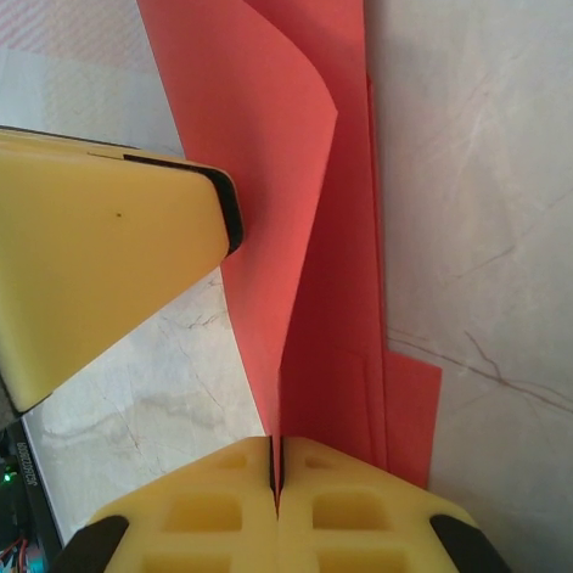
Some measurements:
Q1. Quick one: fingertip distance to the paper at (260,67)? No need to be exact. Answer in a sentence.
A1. It's 3 in.

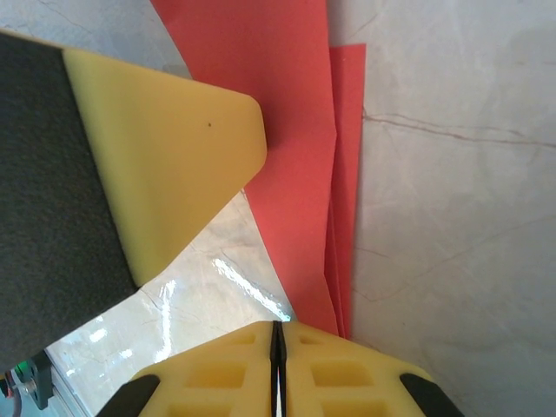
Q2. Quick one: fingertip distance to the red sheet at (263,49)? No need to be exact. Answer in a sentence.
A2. It's 3 in.

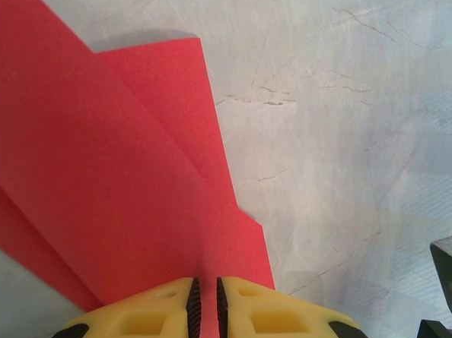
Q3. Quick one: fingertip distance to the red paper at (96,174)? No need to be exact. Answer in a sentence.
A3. It's 2 in.

